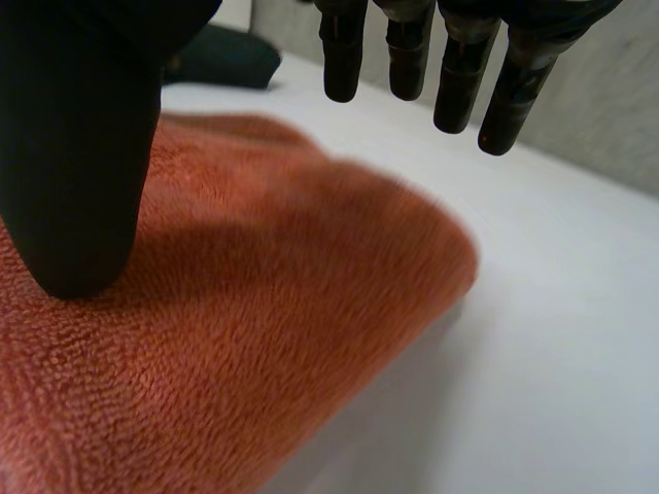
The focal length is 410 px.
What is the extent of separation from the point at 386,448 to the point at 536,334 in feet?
0.402

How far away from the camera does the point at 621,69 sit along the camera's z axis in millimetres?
496

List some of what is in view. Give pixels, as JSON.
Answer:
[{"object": "towel", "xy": [257, 339]}]

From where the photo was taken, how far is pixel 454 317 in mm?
224

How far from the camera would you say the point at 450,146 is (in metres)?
0.493

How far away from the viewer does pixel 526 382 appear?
0.639 ft

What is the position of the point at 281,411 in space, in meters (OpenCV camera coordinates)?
(-0.013, 0.049, 0.118)

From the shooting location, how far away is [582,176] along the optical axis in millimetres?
525

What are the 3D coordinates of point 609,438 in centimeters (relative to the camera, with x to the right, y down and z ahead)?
(12.5, 8.6, 17.7)

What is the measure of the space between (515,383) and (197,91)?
433mm

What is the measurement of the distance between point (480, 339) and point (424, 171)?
225mm

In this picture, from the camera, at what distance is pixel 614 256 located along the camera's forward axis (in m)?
0.330

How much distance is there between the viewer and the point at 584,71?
520 millimetres

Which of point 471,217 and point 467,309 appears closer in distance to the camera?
point 467,309

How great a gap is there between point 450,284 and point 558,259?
0.175 m

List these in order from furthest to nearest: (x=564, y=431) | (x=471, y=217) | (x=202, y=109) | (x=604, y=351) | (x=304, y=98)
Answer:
(x=304, y=98), (x=202, y=109), (x=471, y=217), (x=604, y=351), (x=564, y=431)

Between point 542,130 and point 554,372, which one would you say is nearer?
point 554,372

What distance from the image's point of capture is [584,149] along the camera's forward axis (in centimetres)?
54.7
